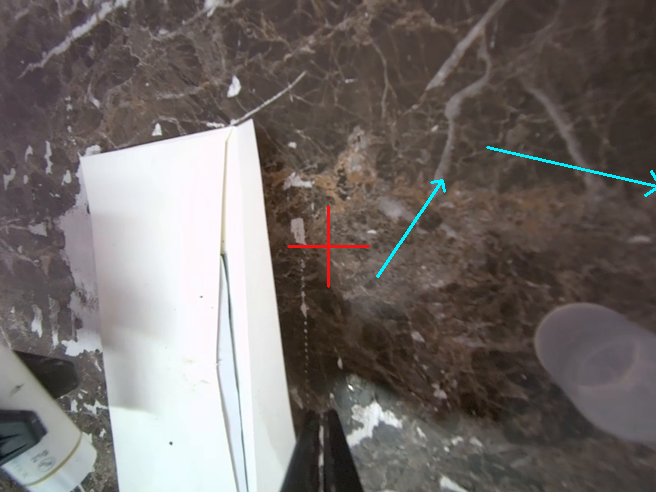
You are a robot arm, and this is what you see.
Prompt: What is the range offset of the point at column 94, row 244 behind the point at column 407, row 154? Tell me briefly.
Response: Approximately 65 millimeters.

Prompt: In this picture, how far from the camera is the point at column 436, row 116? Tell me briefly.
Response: 98 millimeters.

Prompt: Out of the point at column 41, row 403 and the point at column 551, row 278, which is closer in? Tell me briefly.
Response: The point at column 551, row 278 is closest.

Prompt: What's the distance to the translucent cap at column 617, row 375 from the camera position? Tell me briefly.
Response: Somewhere near 87 millimeters.

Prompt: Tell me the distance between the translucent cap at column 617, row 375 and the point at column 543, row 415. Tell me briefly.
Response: My estimate is 24 millimeters.

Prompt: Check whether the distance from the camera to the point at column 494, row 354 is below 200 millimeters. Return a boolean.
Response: true

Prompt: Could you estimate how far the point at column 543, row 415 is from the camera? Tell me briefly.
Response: Somewhere near 95 millimeters.

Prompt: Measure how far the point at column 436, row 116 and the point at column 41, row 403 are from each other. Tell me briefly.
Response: It's about 203 millimeters.

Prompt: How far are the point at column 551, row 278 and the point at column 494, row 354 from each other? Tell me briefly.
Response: It's about 30 millimeters.

